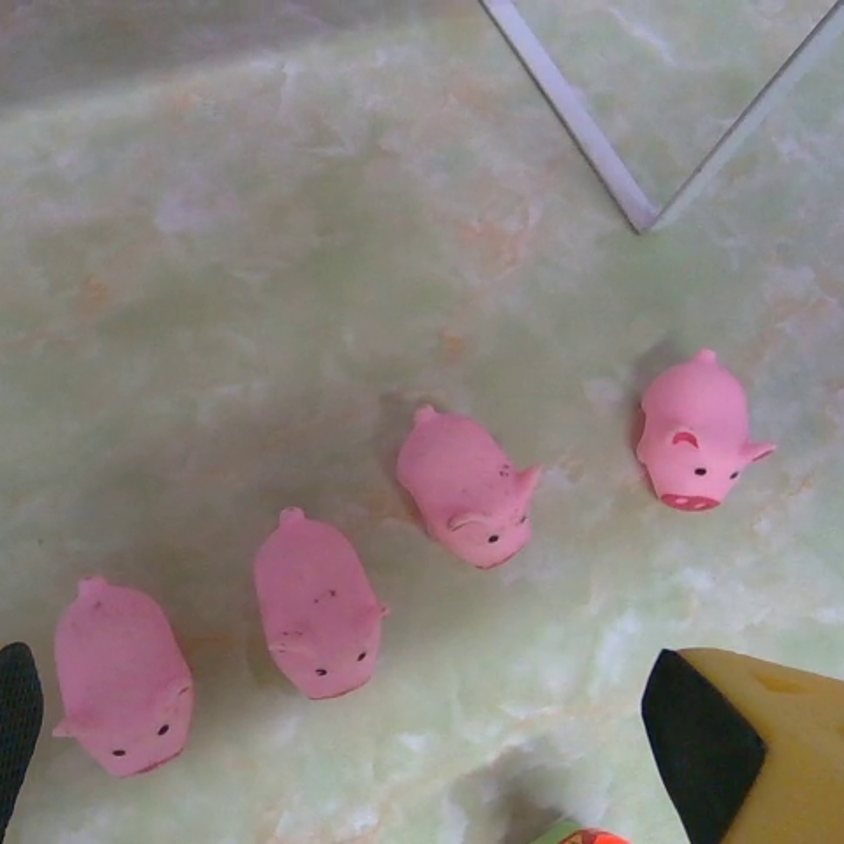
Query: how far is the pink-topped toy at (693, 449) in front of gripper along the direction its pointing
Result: 110 mm.
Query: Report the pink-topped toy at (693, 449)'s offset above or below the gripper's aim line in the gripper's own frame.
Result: Down: 36 mm.
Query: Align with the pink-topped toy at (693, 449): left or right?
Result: Right.
